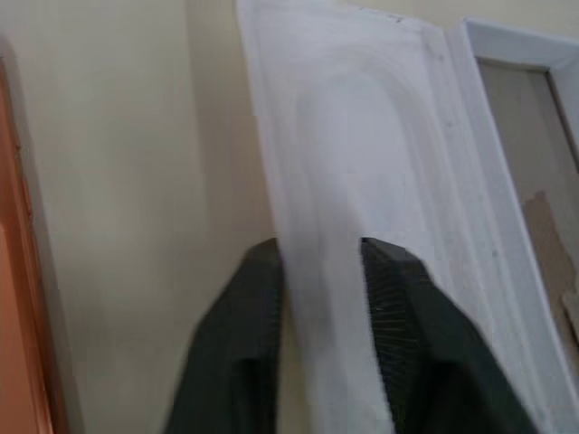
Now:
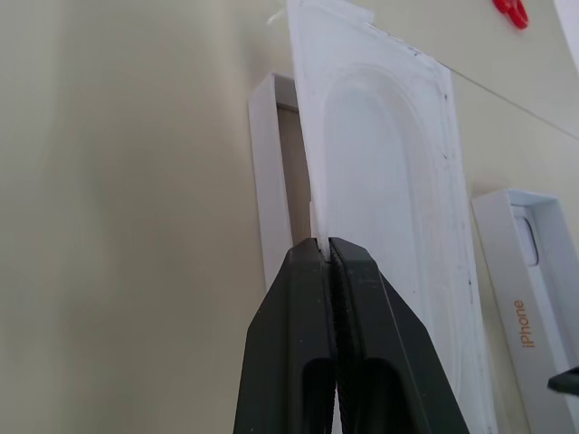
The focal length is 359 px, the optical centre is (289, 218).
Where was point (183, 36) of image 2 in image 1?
out of view
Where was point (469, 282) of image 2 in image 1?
moved
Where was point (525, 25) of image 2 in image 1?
out of view
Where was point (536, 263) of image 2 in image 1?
out of view
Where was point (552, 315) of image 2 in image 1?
out of view
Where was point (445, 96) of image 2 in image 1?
moved
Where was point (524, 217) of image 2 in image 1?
out of view
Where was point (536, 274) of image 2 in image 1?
out of view
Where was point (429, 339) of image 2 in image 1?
on the gripper
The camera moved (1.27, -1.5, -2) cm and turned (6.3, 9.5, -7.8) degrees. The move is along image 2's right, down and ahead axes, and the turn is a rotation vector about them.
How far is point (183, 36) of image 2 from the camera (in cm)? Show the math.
Same point in image 1: out of view, so can't triangulate
Depth ≈ 15.7 cm
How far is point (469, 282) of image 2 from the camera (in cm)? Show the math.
Same point in image 1: it moved, so can't triangulate
Depth ≈ 16.0 cm
